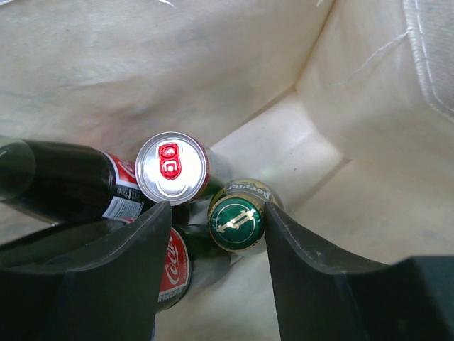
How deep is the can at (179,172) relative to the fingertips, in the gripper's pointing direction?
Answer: 1.6 inches.
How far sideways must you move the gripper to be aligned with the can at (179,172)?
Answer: 1.1 inches to the left.
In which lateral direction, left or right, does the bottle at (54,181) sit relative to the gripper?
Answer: Left.
